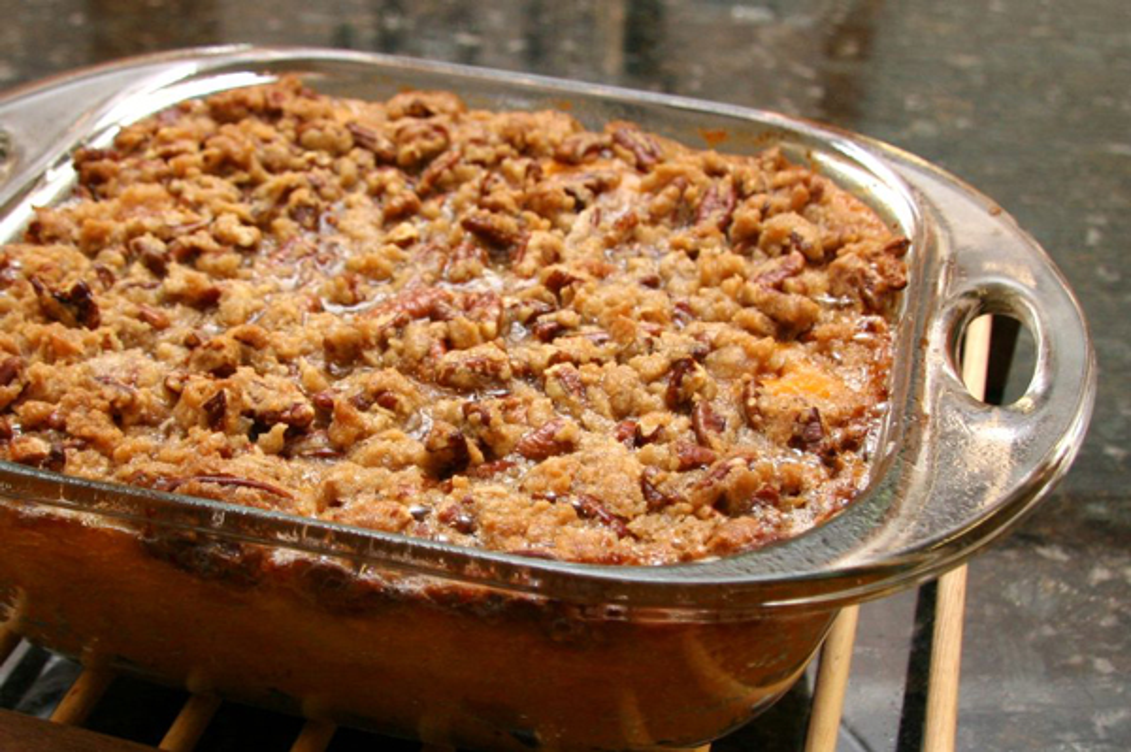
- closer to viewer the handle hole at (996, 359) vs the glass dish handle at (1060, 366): glass dish handle
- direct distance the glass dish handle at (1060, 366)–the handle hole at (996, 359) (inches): 4
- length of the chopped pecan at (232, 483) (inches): 1
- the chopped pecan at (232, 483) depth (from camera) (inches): 16
